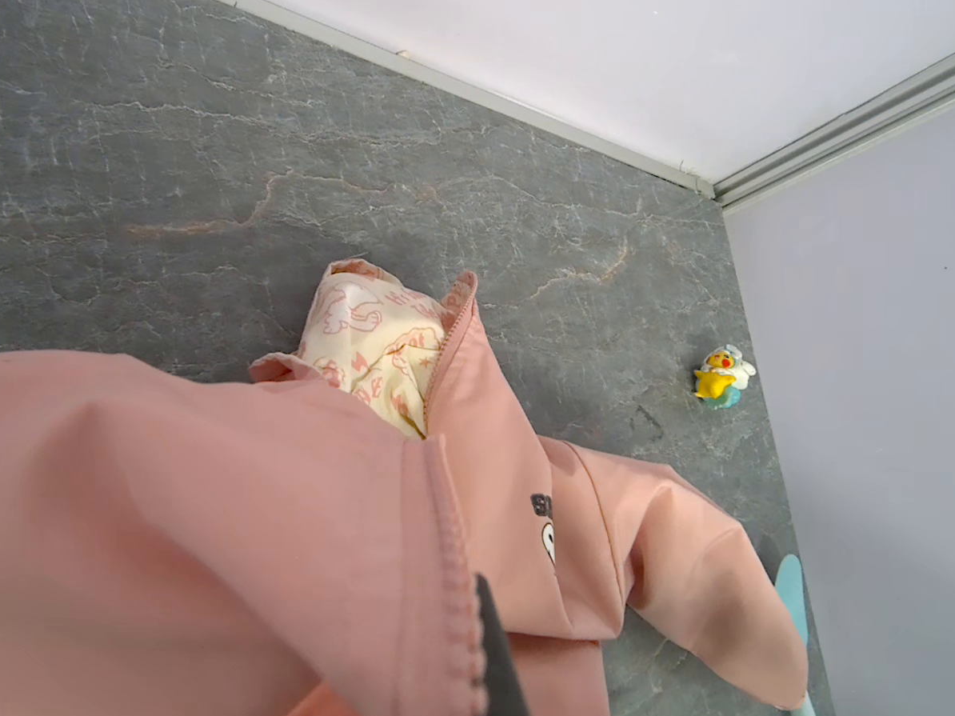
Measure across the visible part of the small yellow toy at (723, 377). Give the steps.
Real size: about 6.2 cm
Opposite edges: (704, 400), (742, 355)
Size in pixels = sqrt((742 - 704)^2 + (400 - 355)^2) = 59 px
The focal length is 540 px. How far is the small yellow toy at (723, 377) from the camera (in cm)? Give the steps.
Distance from the camera = focal length * real size / size in pixels = 540 * 6.2 / 59 = 56.7 cm
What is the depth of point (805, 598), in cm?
62.1
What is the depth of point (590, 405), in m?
0.506
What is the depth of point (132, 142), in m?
0.356
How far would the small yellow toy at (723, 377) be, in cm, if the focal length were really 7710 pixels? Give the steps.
Distance from the camera = focal length * real size / size in pixels = 7710 * 6.2 / 59 = 810.2 cm
